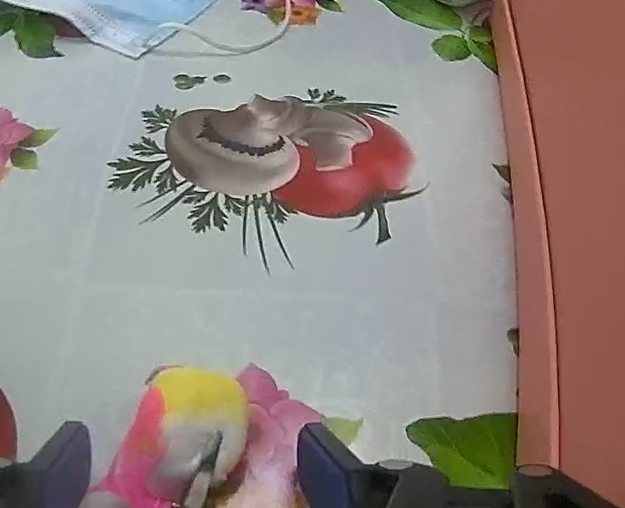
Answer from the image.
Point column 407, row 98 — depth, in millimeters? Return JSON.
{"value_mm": 297}
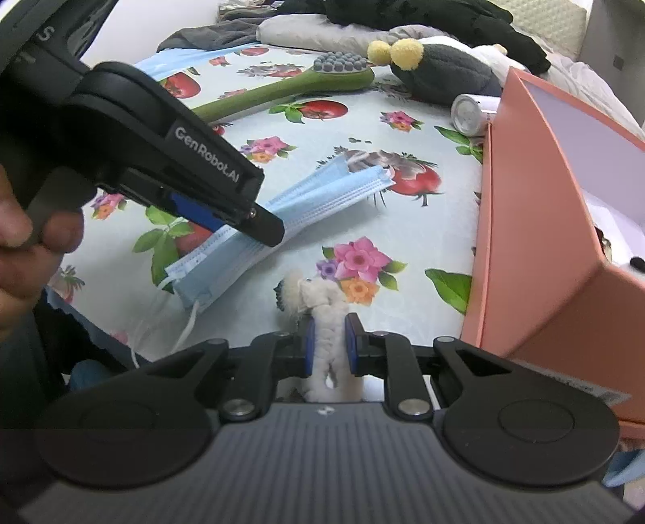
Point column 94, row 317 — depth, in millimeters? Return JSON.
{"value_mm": 171}
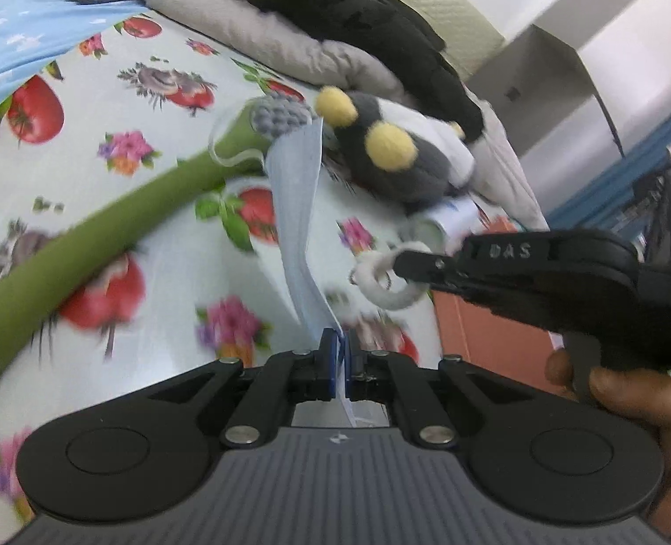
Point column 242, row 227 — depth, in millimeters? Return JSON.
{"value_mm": 279}
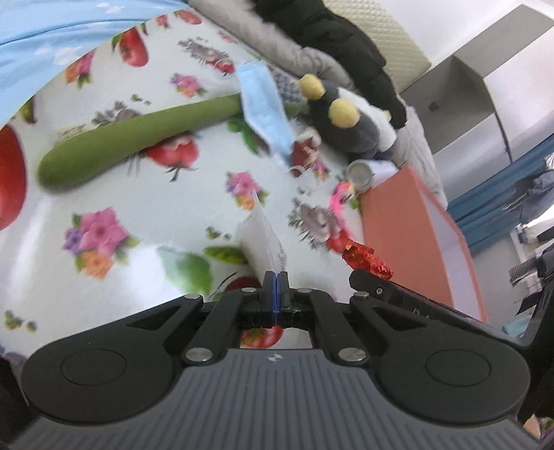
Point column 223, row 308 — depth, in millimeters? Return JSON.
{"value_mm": 87}
